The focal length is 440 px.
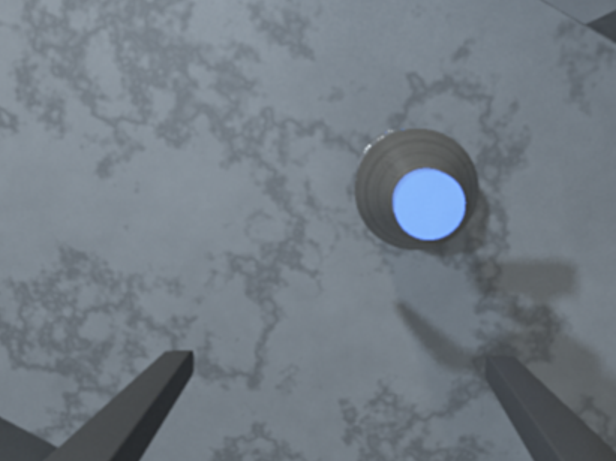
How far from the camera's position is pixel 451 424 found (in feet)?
1.256

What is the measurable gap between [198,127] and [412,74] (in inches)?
6.81

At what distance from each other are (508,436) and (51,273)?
0.421 meters

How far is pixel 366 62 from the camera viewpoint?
12.78 inches

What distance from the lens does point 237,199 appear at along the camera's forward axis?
1.186ft

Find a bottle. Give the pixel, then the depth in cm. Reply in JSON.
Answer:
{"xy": [420, 192], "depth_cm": 18.4}

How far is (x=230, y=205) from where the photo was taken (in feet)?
1.192

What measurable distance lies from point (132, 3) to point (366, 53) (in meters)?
0.183

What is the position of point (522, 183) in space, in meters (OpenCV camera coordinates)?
(0.167, -0.037, 0.330)

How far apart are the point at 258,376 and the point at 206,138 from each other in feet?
0.688

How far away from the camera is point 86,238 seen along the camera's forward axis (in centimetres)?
38.6

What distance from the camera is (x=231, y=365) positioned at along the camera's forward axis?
0.396 metres

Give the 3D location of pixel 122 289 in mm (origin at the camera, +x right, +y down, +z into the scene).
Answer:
(-159, 50, 392)

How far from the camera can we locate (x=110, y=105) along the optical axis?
1.171 feet

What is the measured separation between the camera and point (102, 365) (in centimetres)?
41.1
